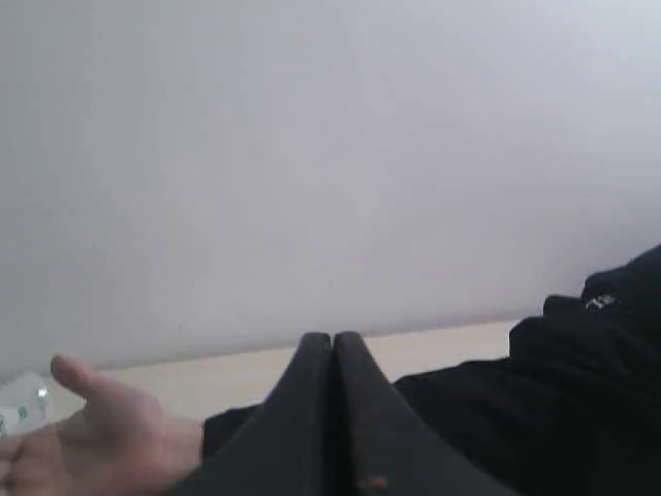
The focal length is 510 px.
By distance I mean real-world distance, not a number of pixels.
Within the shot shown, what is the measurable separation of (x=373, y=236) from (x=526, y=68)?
297mm

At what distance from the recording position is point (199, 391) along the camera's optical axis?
1.964 ft

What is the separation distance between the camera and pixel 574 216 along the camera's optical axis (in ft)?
2.46

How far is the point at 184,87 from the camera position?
60.8cm

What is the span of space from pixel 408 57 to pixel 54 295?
0.54 m

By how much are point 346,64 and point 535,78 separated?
256 mm

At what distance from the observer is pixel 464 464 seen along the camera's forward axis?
6.8cm

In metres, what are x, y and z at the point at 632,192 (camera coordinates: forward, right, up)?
(0.753, 0.446, 0.052)

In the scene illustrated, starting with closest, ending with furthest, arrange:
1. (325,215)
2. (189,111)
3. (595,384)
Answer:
(595,384) < (189,111) < (325,215)

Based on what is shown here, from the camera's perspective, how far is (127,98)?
60.2 centimetres

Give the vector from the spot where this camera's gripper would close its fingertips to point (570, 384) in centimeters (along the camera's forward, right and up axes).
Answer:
(16.6, 13.3, -5.4)

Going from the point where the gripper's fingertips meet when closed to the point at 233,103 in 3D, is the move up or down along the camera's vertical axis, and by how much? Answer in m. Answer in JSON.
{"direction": "up", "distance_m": 0.185}

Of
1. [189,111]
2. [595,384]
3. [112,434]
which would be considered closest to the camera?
[595,384]

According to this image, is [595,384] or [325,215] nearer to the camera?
[595,384]

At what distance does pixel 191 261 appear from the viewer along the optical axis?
0.67 m

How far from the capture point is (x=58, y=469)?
1.050 feet

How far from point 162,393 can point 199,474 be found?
586 millimetres

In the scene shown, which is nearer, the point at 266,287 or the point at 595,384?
the point at 595,384

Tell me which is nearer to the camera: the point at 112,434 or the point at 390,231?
the point at 112,434

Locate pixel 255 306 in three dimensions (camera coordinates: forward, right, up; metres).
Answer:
(0.705, -0.101, -0.109)

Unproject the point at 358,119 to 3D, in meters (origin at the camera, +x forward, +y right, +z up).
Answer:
(0.652, 0.039, 0.139)

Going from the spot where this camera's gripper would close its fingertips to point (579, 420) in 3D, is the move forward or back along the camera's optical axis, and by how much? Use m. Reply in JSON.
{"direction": "forward", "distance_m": 0.159}

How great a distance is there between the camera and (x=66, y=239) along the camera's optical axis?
0.64 metres

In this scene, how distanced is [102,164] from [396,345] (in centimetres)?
43.3

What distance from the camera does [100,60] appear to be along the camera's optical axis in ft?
1.92

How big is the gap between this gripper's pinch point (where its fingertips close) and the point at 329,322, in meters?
0.62

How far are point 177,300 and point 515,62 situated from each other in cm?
54.5
